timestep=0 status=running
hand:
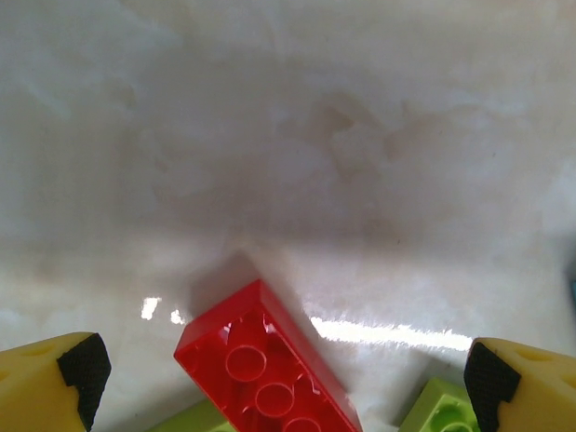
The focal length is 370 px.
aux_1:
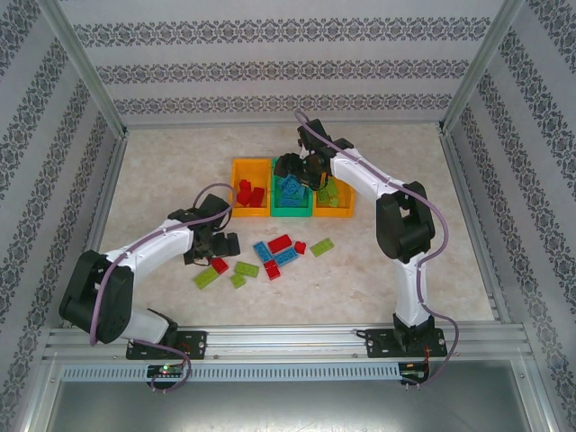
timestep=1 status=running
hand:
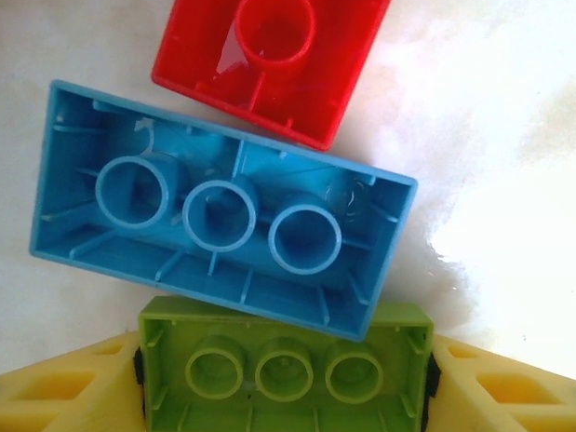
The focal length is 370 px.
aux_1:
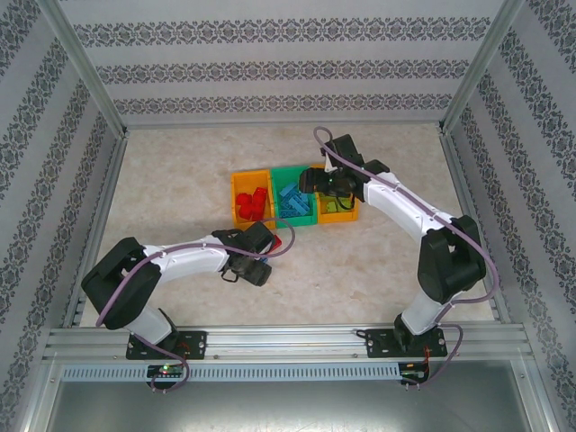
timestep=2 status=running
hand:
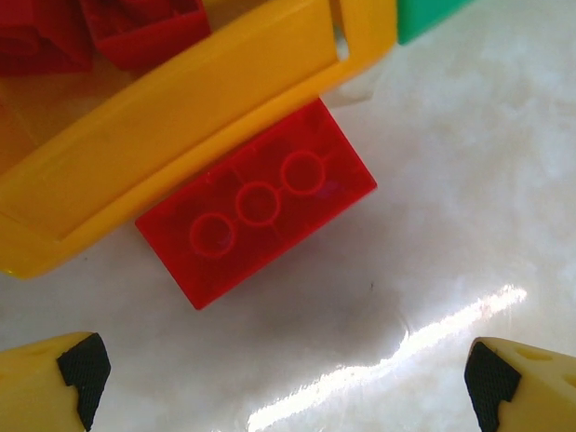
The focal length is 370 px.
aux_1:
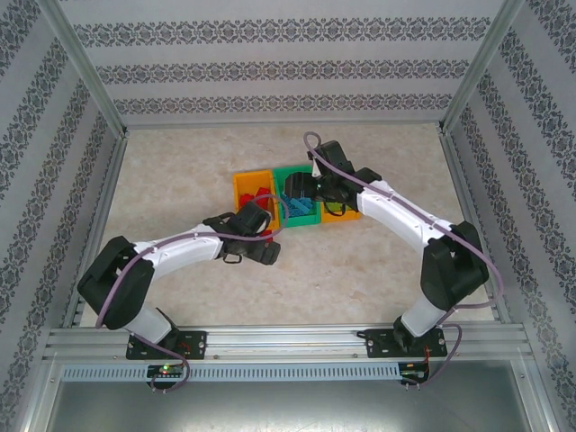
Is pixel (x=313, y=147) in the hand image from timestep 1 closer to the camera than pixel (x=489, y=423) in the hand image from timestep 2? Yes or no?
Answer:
Yes
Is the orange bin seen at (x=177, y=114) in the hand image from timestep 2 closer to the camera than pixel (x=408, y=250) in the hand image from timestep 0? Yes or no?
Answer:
Yes
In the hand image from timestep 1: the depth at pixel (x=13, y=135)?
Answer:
3 inches
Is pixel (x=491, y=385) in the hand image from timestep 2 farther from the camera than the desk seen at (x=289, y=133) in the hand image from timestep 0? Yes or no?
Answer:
No
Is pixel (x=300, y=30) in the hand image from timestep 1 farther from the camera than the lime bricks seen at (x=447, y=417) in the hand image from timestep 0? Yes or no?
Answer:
No
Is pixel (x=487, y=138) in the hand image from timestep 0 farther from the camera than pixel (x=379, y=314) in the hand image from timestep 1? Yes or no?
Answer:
Yes
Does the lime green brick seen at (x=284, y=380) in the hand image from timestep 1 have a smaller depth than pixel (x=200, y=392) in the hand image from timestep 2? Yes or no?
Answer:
Yes
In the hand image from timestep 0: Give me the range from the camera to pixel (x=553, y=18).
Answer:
5 inches
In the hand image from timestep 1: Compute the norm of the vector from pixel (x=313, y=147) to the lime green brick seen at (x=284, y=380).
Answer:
2 inches
